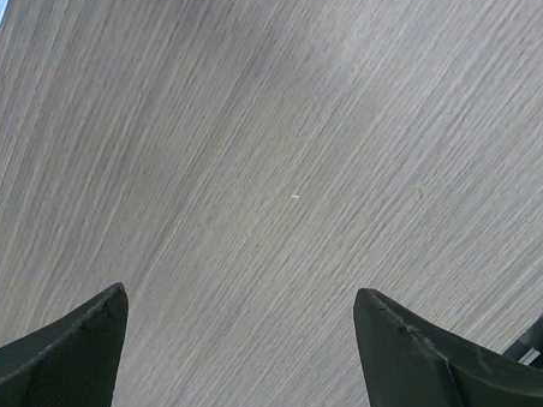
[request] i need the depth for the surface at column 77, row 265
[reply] 30 centimeters
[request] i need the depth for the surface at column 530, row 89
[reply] 25 centimeters
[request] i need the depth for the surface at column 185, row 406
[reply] 33 centimeters
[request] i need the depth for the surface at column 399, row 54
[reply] 25 centimeters
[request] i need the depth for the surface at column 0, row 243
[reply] 29 centimeters
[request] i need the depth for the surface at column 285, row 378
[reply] 32 centimeters
